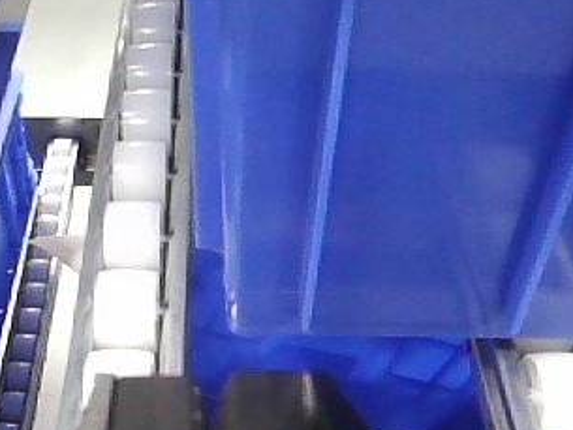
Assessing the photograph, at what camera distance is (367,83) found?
23.0 centimetres

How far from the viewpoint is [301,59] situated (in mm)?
224

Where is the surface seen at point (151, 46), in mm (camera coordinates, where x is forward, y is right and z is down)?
(487, -72, -90)

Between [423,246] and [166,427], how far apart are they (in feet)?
0.63

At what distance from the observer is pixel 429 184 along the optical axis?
262 millimetres

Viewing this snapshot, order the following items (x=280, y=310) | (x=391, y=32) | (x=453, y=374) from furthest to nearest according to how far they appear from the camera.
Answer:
(x=453, y=374)
(x=280, y=310)
(x=391, y=32)

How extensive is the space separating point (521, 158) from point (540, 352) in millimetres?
110

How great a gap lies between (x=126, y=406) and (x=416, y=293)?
0.21 meters

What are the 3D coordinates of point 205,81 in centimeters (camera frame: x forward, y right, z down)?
(23.7, -2.1, -3.4)

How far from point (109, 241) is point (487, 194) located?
0.16 meters

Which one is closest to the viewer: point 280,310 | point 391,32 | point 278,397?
point 278,397

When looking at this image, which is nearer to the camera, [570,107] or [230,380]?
[230,380]

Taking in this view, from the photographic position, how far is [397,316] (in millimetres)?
311

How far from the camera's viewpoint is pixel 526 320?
314mm

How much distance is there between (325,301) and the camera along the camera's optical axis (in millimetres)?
301

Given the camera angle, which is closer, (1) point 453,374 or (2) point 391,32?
(2) point 391,32

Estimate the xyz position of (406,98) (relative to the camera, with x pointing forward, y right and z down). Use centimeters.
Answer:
(23.6, 3.0, -2.9)

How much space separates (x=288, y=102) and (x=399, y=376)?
592 millimetres

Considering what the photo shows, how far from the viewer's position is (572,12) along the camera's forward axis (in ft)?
0.72

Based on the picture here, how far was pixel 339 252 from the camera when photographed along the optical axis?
0.28 meters

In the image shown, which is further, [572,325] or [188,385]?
[572,325]

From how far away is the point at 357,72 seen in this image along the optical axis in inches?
8.90
